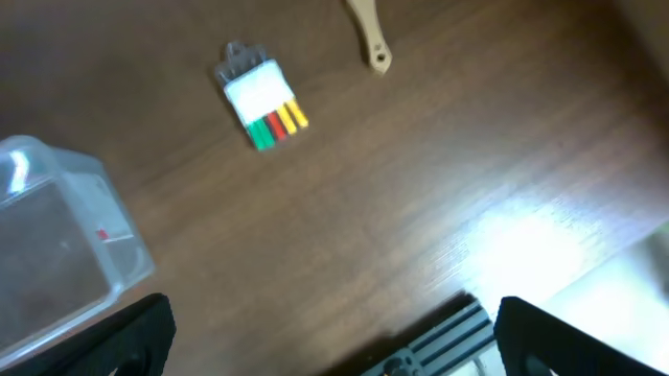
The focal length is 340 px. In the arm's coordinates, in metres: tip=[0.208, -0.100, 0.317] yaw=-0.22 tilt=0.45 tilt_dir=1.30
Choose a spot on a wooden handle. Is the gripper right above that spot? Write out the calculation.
Wooden handle: at (372, 29)
Going straight down, the gripper lands at: (325, 219)
Offset right in the picture ~ 0.055 m
Offset up in the picture ~ 0.230 m
Picture right, in the arm's axes = (cos(yaw), sin(yaw)) = (cos(-0.22), sin(-0.22)) = (0.976, -0.218)
Picture up, in the arm's axes = (-sin(yaw), cos(yaw)) = (0.218, 0.976)
Move = offset right * picture right + offset up * picture up = 0.055 * (0.976, -0.218) + 0.230 * (0.218, 0.976) = (0.104, 0.212) m
Goal = tip + move = (0.208, -0.100) + (0.104, 0.212) = (0.312, 0.112) m
Length of the move = sqrt(0.104**2 + 0.212**2) = 0.236 m
Lined up (within 0.02 m)? 0.236 >= 0.02, so no
